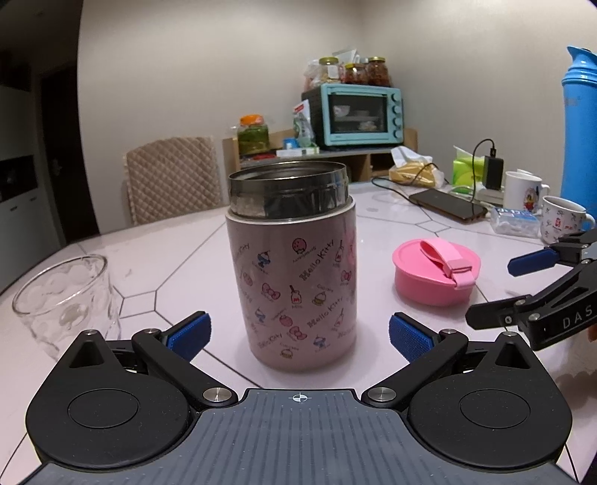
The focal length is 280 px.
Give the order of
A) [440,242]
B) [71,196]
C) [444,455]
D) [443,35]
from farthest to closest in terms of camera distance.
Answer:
[71,196] > [443,35] > [440,242] > [444,455]

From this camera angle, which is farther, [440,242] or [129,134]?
[129,134]

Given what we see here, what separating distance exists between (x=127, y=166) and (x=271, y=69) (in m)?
0.836

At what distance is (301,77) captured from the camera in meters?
1.281

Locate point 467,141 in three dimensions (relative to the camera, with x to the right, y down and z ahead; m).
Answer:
(0.693, -0.428, 0.953)

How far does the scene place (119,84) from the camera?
974 millimetres

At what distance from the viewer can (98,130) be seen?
101.5 centimetres

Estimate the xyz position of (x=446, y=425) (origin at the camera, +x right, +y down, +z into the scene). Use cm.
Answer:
(3.2, 3.9, 4.5)

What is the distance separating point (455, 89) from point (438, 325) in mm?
1145

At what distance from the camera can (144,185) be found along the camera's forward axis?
106.4 cm

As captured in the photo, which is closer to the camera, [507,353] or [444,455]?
[444,455]

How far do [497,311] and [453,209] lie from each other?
1.140 feet

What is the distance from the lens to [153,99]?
106.9cm

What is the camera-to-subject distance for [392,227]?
42.6cm

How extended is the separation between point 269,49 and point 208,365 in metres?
1.469

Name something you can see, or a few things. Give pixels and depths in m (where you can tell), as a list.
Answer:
- blue bottle (580, 134)
- pink Hello Kitty jar (295, 284): 0.156 m
- clear glass (65, 300)

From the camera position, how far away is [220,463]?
0.039 meters

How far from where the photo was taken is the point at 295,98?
1311mm
